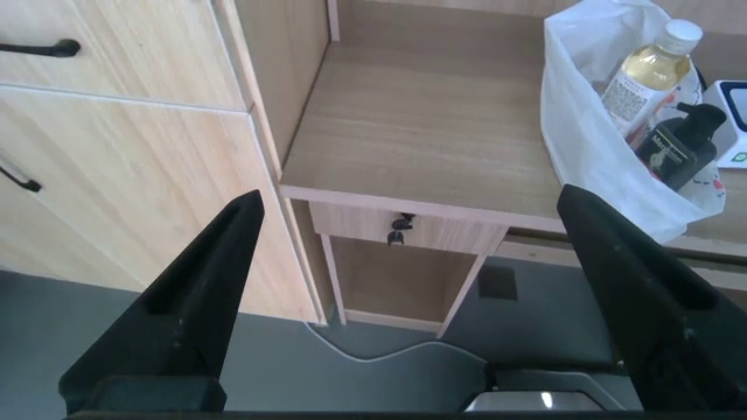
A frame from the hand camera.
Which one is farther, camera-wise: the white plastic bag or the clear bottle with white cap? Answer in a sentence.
That would be the white plastic bag.
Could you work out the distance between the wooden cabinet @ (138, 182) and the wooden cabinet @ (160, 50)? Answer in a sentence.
My estimate is 26.2 centimeters.
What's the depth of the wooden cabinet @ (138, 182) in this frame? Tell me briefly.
56.3 centimeters, roughly.
